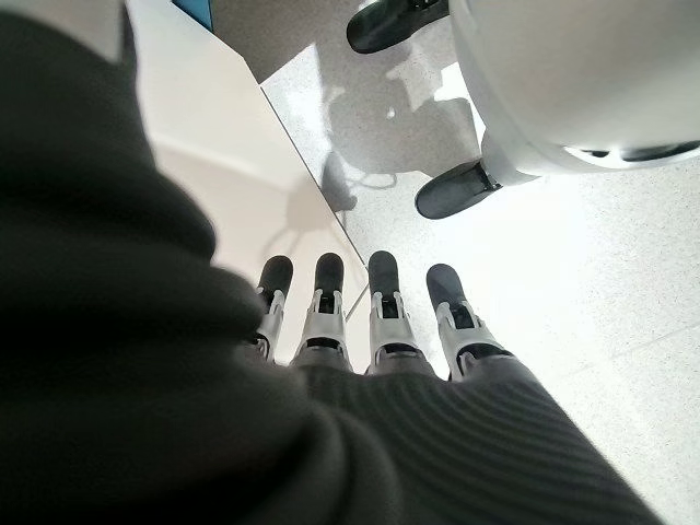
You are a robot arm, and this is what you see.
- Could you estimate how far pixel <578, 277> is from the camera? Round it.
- 51 cm
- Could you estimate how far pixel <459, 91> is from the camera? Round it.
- 50 cm
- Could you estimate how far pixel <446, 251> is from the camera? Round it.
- 55 cm
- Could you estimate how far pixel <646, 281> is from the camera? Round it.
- 48 cm
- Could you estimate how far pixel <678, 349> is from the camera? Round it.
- 49 cm
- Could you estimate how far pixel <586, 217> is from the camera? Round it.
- 49 cm
